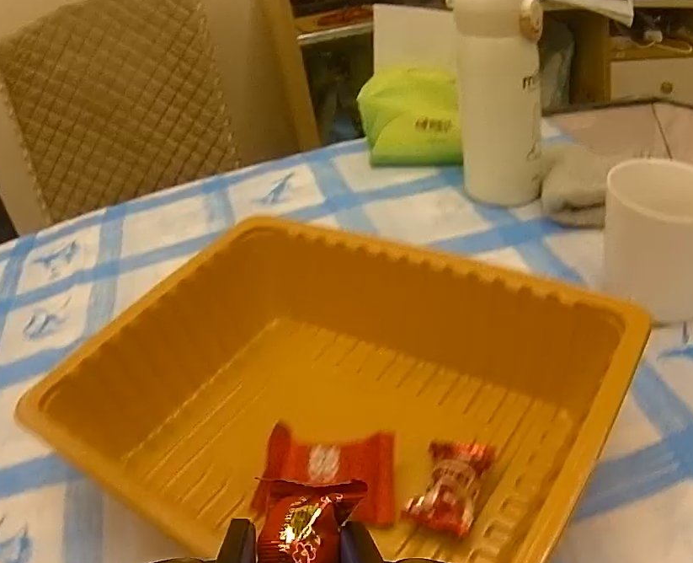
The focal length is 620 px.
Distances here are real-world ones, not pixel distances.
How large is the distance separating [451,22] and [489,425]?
0.393m

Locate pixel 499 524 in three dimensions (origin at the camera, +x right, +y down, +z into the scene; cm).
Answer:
(7.5, 11.3, 27.9)

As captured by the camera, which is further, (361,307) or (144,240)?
(144,240)

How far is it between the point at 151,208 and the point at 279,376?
1.071 ft

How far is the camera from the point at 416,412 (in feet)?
1.144

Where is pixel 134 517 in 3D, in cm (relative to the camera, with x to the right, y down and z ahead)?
(-11.6, 12.7, 31.4)

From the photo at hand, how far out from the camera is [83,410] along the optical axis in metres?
0.332

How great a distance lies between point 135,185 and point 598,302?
1111mm

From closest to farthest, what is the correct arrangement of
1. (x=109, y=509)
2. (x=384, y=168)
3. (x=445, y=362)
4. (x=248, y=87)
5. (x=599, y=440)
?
(x=599, y=440) → (x=109, y=509) → (x=445, y=362) → (x=384, y=168) → (x=248, y=87)

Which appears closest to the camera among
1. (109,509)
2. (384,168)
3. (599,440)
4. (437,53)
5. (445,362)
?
(599,440)

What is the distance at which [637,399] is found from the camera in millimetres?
330

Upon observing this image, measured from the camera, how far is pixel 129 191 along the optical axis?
48.86 inches

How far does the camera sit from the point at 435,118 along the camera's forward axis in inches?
22.86

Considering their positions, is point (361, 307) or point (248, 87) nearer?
point (361, 307)

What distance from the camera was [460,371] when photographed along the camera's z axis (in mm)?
366

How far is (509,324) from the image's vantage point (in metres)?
0.336

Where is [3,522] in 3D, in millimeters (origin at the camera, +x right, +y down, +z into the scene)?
(-207, 140, 320)

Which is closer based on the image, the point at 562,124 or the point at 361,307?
the point at 361,307

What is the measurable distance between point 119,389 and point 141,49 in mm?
978

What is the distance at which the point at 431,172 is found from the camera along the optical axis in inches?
23.66

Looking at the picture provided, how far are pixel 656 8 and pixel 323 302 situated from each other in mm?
1177

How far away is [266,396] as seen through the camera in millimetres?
378

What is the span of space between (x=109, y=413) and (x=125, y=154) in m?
0.978
